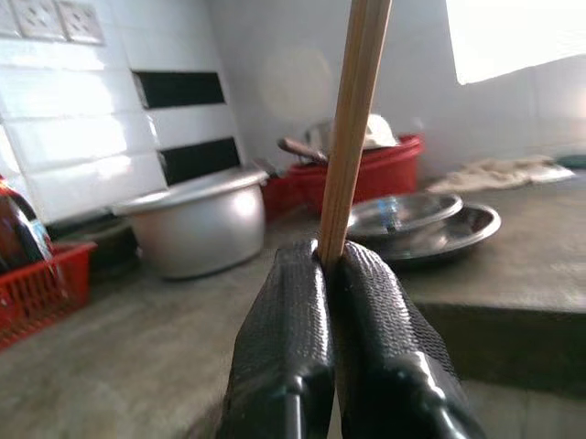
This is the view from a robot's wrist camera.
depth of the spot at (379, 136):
26.8 inches.
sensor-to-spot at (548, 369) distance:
11.2 inches.
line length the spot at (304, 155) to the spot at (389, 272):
19.3 inches.
